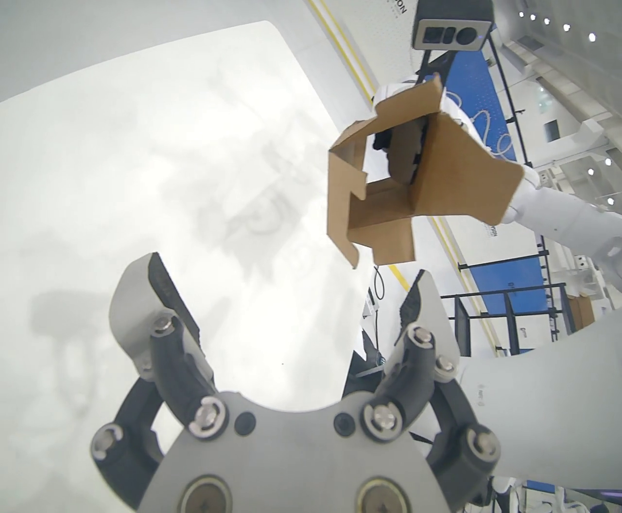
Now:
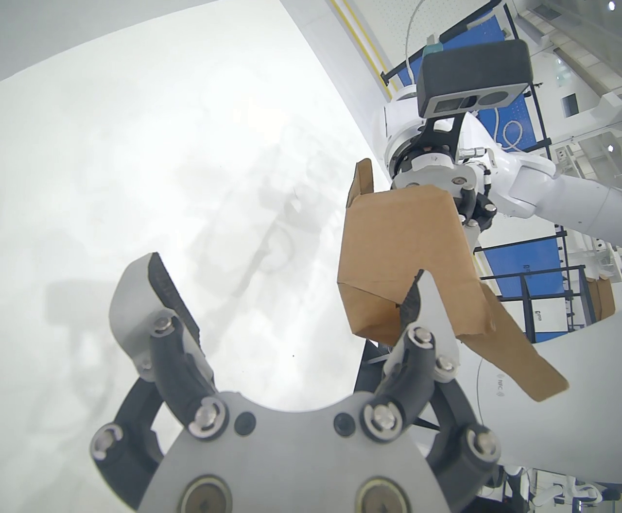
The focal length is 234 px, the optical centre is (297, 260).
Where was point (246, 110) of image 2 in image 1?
[243, 128]
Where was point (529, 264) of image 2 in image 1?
[513, 282]
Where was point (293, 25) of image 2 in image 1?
[289, 52]
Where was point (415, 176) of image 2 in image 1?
hidden
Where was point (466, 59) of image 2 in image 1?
moved
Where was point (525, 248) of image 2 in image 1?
[508, 266]
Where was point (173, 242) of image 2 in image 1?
[169, 249]
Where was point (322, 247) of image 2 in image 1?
[312, 259]
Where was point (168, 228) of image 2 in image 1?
[165, 235]
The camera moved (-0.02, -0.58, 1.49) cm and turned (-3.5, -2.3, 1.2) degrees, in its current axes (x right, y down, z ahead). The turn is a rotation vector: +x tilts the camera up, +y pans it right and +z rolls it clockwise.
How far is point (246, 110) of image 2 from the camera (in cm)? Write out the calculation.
Match in image 1: (243, 128)
Lens distortion: small
With the camera's turn undone = (243, 128) rotated by (3.5, 2.3, -1.2) degrees = (248, 111)
Shift in x = 248 - 246 = 2 px, too small to triangulate
Depth ~ 35.2 cm
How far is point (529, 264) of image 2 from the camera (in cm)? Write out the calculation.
Match in image 1: (513, 282)
Lens distortion: too large to triangulate
Depth ~ 311.2 cm
